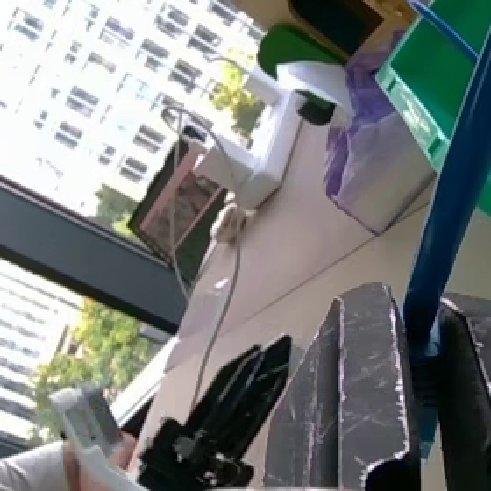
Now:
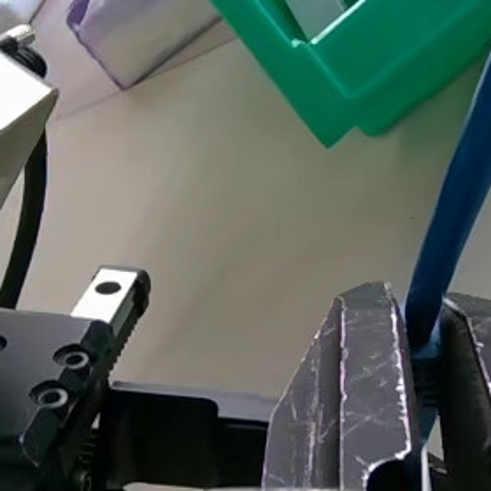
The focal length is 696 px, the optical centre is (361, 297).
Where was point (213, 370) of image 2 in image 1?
out of view
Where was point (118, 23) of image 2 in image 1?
[367, 186]
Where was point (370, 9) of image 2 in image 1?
out of view
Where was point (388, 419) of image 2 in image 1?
on the gripper
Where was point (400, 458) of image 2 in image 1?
on the gripper
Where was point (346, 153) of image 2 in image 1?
out of view
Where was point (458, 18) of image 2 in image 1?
out of view
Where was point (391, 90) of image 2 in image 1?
out of view
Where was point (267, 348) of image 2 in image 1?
out of view
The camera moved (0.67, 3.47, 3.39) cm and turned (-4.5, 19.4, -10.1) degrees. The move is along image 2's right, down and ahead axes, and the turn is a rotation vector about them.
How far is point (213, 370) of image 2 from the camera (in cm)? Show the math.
Match in image 1: out of view, so can't triangulate
Depth by eye ≈ 22.5 cm
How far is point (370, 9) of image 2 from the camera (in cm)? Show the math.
Match in image 1: out of view, so can't triangulate
Depth by eye ≈ 21.2 cm
